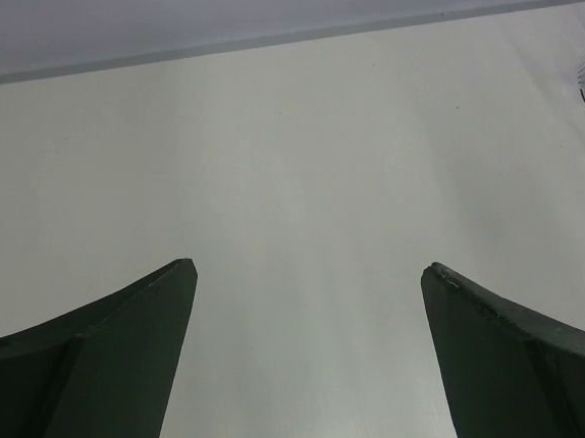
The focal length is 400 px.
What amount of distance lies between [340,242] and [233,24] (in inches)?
14.49

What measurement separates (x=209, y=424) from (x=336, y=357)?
0.466 feet

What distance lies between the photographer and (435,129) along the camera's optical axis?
53.1 cm

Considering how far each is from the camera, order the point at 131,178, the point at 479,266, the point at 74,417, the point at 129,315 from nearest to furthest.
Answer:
the point at 74,417, the point at 129,315, the point at 479,266, the point at 131,178

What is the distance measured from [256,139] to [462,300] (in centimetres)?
44.5

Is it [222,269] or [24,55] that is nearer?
[222,269]

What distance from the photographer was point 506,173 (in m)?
0.503

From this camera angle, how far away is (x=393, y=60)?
1.906 feet

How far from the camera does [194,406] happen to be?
395 millimetres

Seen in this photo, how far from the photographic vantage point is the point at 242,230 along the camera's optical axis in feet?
1.549

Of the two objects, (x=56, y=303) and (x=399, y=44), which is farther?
(x=399, y=44)

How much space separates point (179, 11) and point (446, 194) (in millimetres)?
438

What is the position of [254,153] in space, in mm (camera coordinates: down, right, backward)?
(-85, -49, -516)

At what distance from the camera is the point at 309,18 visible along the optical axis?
0.605 metres

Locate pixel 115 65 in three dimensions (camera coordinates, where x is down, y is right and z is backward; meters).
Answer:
(-0.225, -0.259, -0.589)

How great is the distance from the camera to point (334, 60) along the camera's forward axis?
22.87 inches

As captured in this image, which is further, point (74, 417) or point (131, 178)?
point (131, 178)

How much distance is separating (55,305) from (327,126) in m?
0.387

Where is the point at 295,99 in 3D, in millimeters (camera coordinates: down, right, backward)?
(-166, 4, -552)

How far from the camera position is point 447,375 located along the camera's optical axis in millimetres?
121

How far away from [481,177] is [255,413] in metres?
0.386

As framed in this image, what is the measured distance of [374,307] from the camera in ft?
1.425

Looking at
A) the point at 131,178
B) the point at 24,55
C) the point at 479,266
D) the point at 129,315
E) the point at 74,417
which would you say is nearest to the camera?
the point at 74,417
